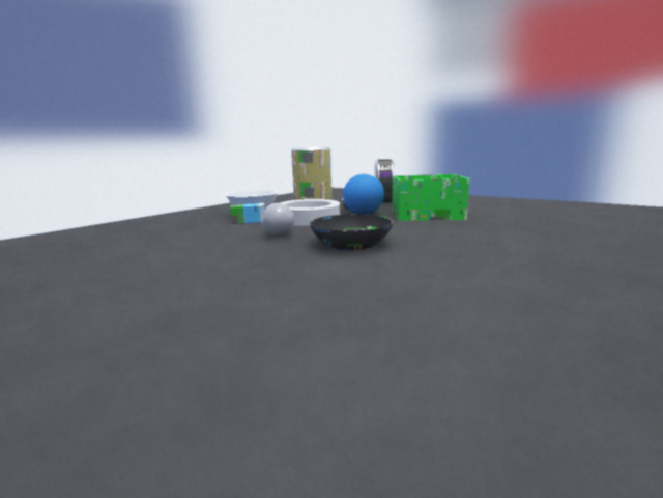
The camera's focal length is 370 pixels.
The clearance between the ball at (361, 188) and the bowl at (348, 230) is 10.5 cm.
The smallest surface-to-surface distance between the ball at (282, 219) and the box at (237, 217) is 8.0 cm.
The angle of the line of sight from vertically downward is 74 deg.
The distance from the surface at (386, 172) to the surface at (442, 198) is 16.2 cm.
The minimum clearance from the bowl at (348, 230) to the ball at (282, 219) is 3.4 cm.
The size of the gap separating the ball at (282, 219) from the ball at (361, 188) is 12.7 cm.
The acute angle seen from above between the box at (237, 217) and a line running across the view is 11 deg.
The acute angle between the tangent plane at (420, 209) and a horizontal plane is 90 deg.
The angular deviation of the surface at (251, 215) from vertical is 0 deg.
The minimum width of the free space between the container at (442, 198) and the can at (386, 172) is 5.3 cm.
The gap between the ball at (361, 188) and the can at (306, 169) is 6.4 cm.
